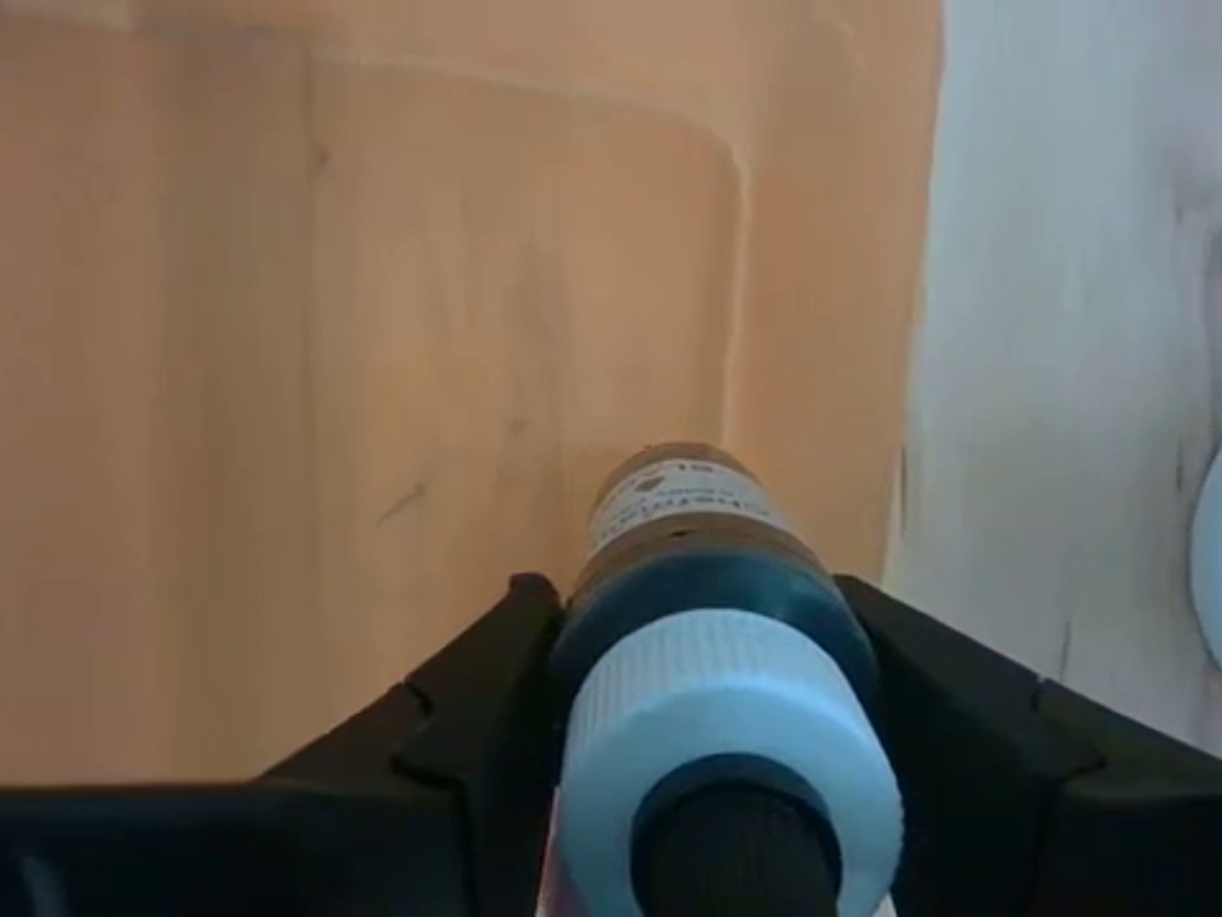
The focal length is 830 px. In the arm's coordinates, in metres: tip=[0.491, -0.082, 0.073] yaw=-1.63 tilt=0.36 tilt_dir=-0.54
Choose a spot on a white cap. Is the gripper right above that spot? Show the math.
White cap: pixel (729, 739)
Going straight down, the gripper lands at: (693, 604)
Gap right in the image ≈ -0.008 m, after correcting for the viewing angle (in raw pixels, the point is right of the landing spot)
Gap up in the image ≈ -0.001 m
Image right, in the arm's axes = (cos(yaw), sin(yaw)) = (cos(-1.63), sin(-1.63)) = (-0.059, -0.998)
Image up, in the arm's axes = (-sin(yaw), cos(yaw)) = (0.998, -0.059)
Move = gap right · image right + gap up · image up = -0.008 · (-0.059, -0.998) + (-0.001) · (0.998, -0.059) = (-0.001, 0.008) m
Target = tip + move = (0.491, -0.082) + (-0.001, 0.008) = (0.490, -0.074) m
Length of the move = √((-0.001)² + 0.008²) = 0.008 m
Lined up (within 0.02 m)? 0.008 < 0.02, so yes
